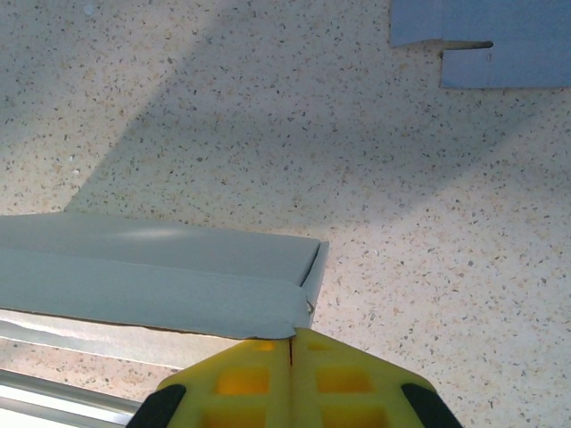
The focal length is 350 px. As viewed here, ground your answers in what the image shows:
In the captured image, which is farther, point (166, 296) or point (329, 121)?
point (329, 121)

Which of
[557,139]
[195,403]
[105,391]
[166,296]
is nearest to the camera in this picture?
[195,403]

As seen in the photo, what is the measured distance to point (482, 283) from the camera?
0.789 ft

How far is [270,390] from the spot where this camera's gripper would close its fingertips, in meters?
0.031

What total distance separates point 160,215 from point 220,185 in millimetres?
50

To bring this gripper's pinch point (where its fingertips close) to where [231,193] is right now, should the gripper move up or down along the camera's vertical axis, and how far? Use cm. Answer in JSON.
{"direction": "up", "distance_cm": 5.2}

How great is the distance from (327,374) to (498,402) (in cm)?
24.2

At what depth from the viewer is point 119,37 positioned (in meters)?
0.253

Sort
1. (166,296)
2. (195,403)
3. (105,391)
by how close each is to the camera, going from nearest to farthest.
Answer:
(195,403)
(166,296)
(105,391)

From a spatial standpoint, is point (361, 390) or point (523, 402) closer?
point (361, 390)

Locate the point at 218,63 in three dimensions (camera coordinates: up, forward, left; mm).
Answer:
(110, 248, 49)

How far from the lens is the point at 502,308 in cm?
24.0

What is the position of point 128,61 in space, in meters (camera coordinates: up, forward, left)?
(0.115, 0.253, 0.116)

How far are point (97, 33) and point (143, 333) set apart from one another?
249 mm

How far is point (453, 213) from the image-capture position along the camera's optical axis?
24.0 cm

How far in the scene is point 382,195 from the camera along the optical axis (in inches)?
9.57

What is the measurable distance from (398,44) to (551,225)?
0.529ft

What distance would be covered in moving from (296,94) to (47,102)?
0.187 meters

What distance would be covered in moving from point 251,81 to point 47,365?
265 millimetres

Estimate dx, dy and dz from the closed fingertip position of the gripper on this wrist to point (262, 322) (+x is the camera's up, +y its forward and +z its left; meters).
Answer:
(0.007, 0.000, 0.008)

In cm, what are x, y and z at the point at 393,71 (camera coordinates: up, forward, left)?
(10.1, 23.9, -7.3)

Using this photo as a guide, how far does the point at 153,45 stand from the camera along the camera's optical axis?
0.251 metres

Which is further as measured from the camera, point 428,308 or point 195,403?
point 428,308

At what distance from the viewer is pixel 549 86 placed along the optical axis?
22.7cm

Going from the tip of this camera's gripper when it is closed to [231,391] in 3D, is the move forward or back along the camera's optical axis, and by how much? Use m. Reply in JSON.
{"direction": "back", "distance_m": 0.019}

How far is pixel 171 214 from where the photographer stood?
0.255 metres

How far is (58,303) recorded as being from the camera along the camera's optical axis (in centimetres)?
10.2
